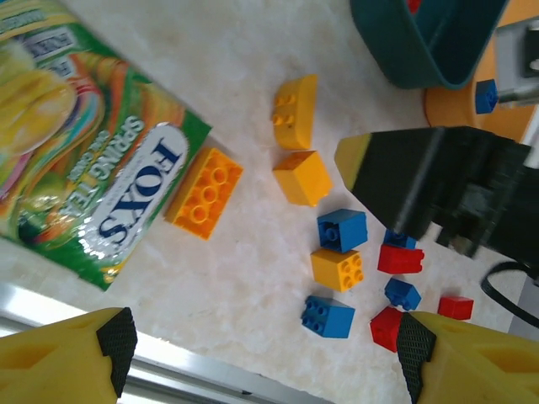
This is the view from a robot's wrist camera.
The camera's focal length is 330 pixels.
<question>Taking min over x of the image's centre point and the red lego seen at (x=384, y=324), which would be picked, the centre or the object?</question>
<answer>the centre</answer>
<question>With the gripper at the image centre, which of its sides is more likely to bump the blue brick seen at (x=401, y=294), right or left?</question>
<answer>right</answer>
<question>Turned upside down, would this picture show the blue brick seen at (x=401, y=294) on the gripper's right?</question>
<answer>no</answer>
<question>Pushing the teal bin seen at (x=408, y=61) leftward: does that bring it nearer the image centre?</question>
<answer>yes</answer>
